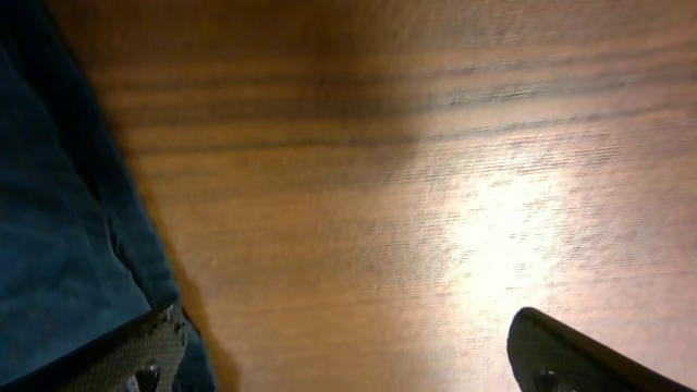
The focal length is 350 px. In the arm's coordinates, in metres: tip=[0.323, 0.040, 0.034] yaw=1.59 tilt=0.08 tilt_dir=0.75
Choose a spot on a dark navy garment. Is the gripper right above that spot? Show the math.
Dark navy garment: at (85, 272)
Where the gripper would land: (339, 229)
Offset right in the picture ~ -0.100 m
Offset up in the picture ~ -0.018 m
Picture right, in the arm's axes = (cos(yaw), sin(yaw)) = (cos(1.59), sin(1.59)) = (-0.019, 1.000)
Picture up, in the arm's axes = (-sin(yaw), cos(yaw)) = (-1.000, -0.019)
Move = offset right * picture right + offset up * picture up = -0.100 * (-0.019, 1.000) + (-0.018) * (-1.000, -0.019) = (0.020, -0.100) m
Goal = tip + move = (0.323, 0.040) + (0.020, -0.100) = (0.343, -0.060) m
Length of the move = sqrt(0.020**2 + (-0.100)**2) = 0.102 m
Lined up (within 0.02 m)? 0.102 >= 0.02, so no
